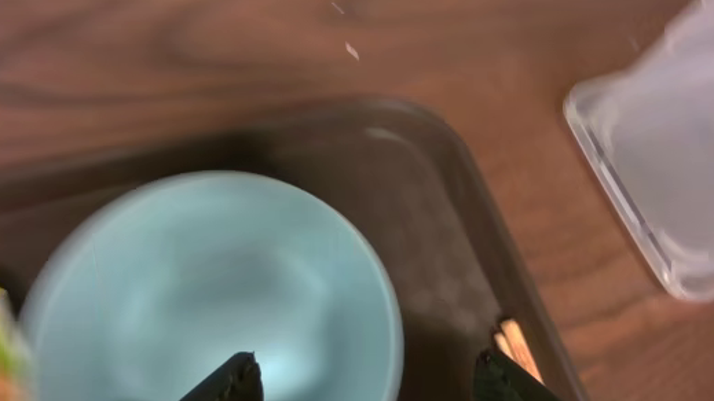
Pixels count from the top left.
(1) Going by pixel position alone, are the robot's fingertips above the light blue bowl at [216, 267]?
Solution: No.
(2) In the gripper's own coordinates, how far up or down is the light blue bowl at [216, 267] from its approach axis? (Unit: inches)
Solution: Down: 1.3 in.
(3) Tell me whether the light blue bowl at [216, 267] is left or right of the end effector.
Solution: Left.
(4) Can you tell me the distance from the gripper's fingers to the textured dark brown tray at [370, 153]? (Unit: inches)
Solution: 6.2 in.
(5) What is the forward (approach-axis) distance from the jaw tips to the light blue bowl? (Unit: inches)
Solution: 3.8 in.
